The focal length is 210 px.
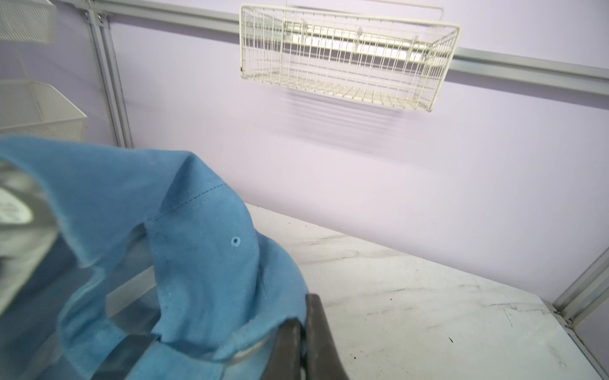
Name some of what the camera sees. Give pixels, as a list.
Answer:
- blue cap (198, 246)
- wire basket (346, 55)

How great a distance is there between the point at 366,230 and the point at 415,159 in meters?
0.198

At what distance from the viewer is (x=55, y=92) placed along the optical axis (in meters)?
0.422

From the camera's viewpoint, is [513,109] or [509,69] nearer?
[509,69]

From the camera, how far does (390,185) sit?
48.0 cm

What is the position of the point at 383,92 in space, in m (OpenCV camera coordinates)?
(0.157, -0.165, 0.404)

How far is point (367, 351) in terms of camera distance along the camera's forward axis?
1.038ft

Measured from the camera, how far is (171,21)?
46.3 cm

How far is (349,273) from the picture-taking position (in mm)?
434

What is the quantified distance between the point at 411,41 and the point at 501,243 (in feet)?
1.427

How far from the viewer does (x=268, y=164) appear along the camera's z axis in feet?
1.799

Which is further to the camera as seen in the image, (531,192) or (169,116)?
(169,116)

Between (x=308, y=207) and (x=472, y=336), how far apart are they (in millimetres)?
386

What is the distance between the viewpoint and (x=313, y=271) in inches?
16.76

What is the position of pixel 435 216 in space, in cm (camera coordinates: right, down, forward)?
(30.3, 6.5, 47.8)

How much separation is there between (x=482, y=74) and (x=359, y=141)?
8.63 inches

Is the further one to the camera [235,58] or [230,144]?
[230,144]

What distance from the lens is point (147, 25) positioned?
49.6 cm
